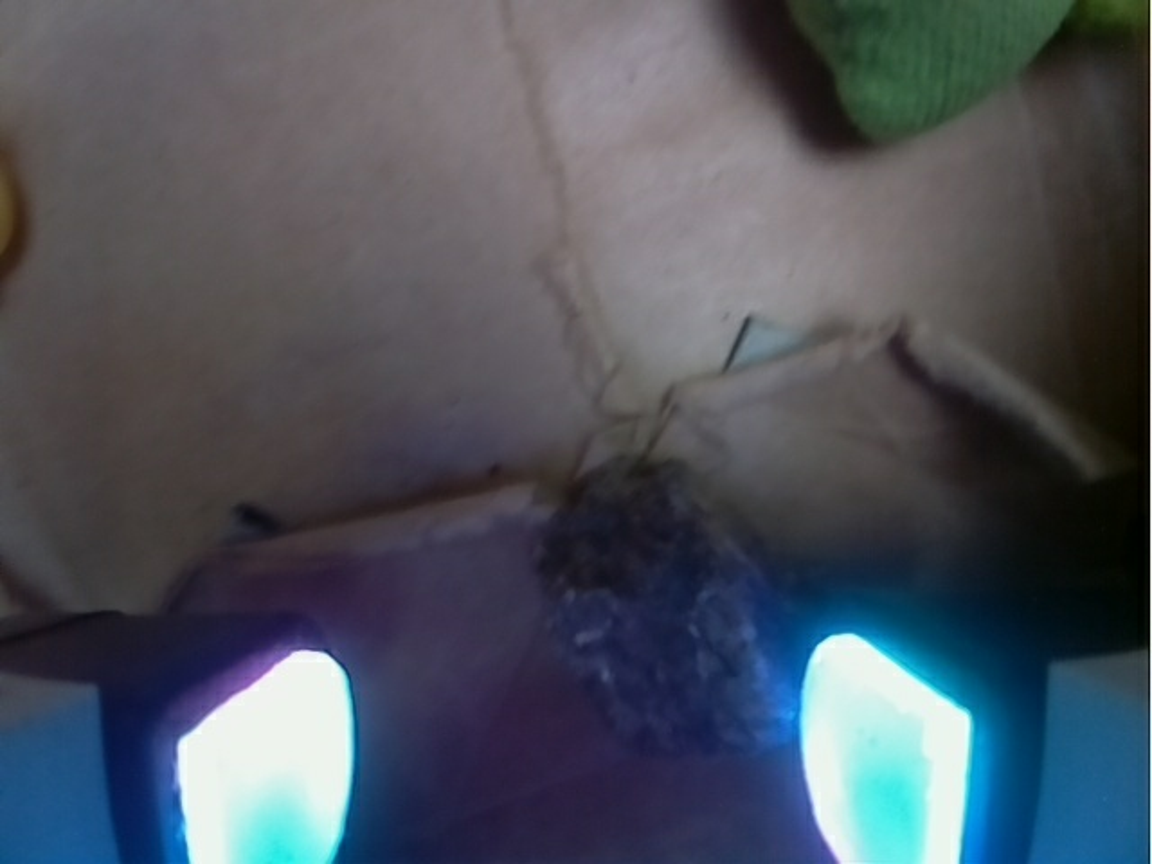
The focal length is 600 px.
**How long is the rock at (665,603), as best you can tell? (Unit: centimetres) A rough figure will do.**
Around 4cm.

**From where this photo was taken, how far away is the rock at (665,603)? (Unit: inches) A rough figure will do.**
Around 3in.

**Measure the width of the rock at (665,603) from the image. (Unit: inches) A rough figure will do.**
Around 1in.

